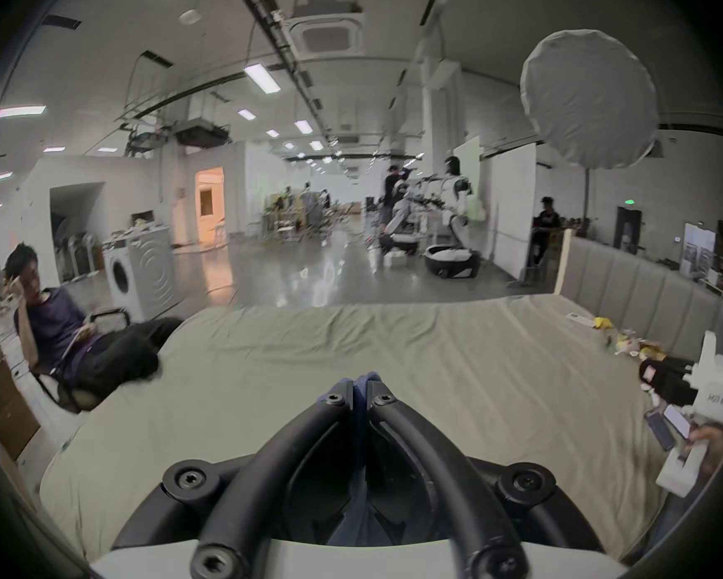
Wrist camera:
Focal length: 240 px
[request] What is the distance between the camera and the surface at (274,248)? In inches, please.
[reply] It's about 190.6 inches away.
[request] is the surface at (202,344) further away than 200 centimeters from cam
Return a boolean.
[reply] false
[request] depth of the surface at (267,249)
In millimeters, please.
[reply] Roughly 4763 millimeters from the viewpoint.
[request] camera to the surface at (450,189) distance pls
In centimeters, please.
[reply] The depth is 258.0 centimeters.
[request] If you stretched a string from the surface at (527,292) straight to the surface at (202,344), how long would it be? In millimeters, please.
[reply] Estimated: 3005 millimeters.
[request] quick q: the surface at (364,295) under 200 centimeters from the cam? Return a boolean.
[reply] false
